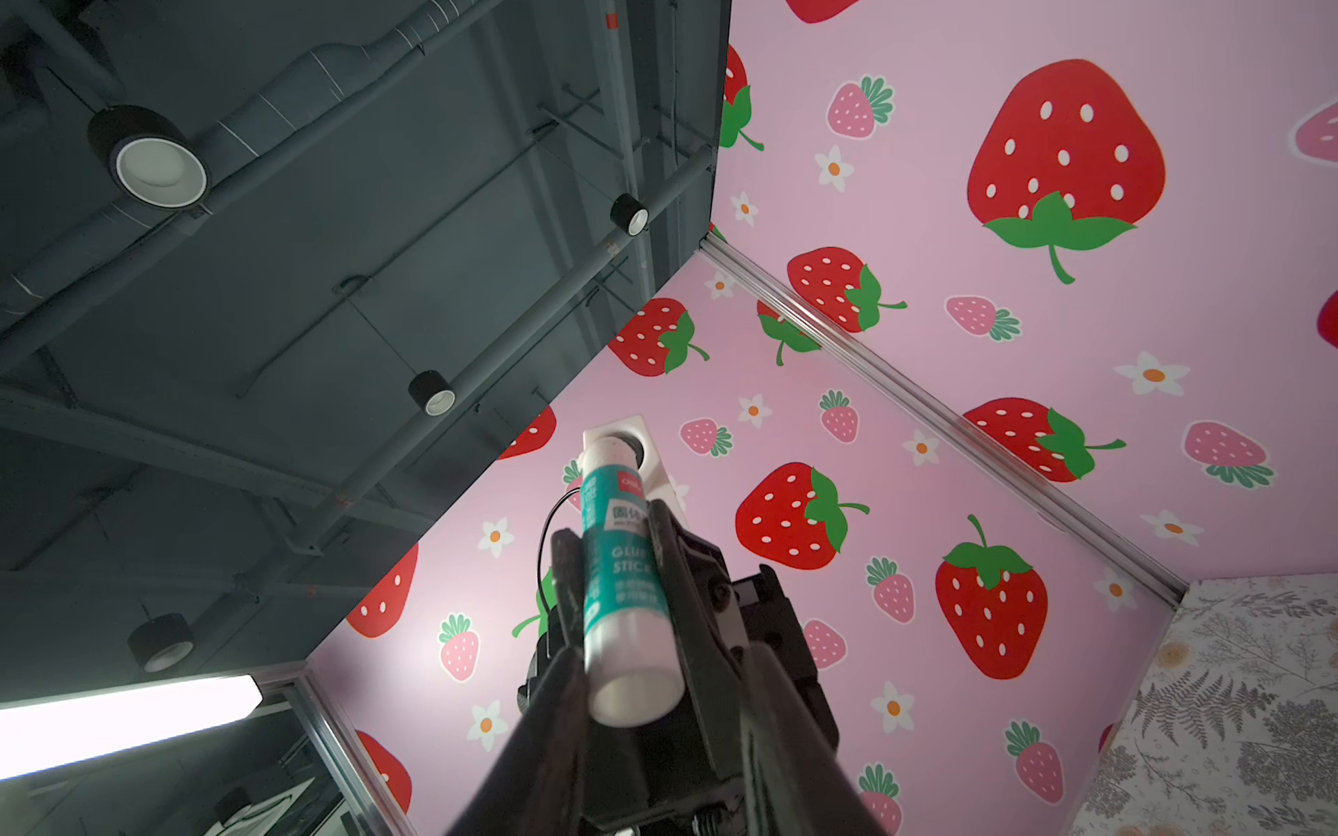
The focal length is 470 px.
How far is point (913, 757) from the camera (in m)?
0.666
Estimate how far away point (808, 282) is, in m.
0.858
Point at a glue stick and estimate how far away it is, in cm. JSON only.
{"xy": [634, 671], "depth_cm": 9.2}
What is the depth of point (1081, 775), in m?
0.648
